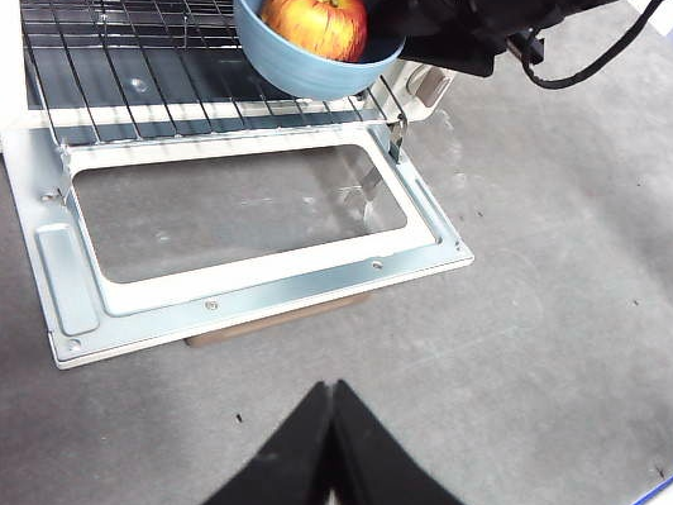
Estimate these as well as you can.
(1) Along the gripper's forward direction, how far do the fingertips have left to the apple at (316,13)?
Solution: Approx. 0.287 m.
(2) Would you say the end effector should go up or down, in its camera view, to point directly at the apple at (316,13)?
Solution: Up.
(3) Am I to the right of the apple at (316,13), meaning I should slide left?
Solution: Yes.
